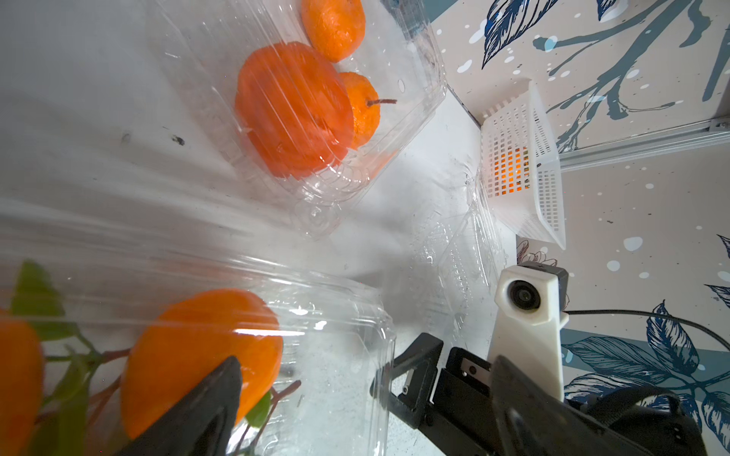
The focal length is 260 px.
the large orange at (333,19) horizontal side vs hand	Left.
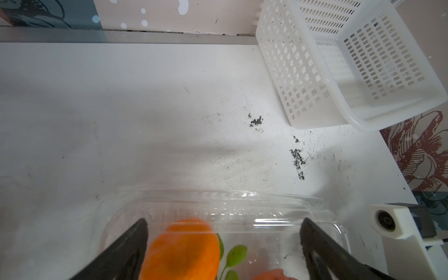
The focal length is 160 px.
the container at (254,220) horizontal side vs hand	Right.
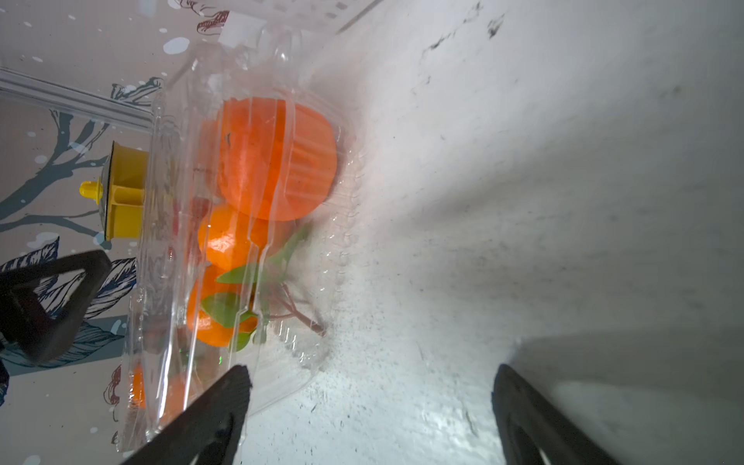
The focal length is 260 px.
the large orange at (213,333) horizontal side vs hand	Left.
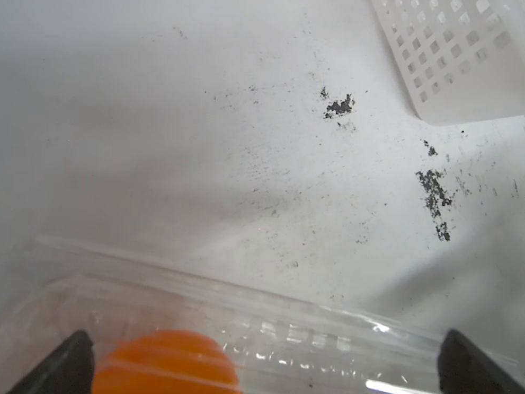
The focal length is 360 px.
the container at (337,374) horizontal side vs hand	Right.
